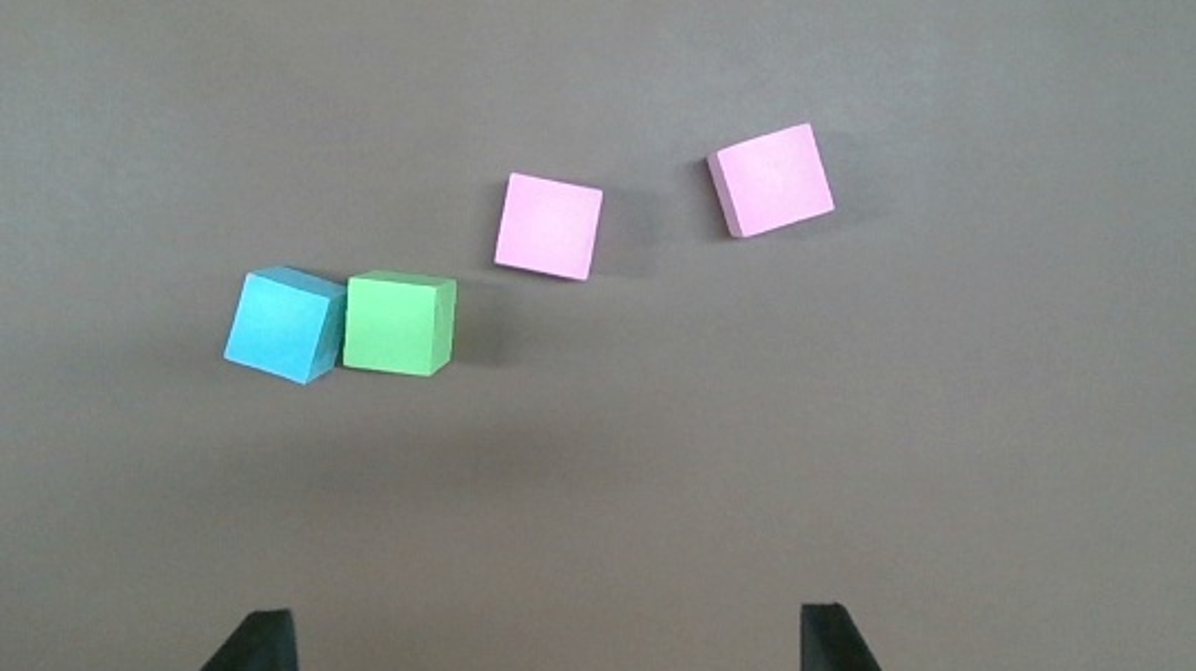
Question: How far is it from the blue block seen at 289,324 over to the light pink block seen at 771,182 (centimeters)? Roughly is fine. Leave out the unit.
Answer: 33

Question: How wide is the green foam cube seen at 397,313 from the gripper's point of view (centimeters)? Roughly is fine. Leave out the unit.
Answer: 7

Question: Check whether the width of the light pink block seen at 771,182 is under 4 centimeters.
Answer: no

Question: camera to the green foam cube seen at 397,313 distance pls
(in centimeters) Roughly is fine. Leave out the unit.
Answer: 56

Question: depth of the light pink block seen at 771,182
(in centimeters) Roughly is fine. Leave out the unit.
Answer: 55

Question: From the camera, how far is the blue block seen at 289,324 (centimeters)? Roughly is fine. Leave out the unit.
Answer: 57

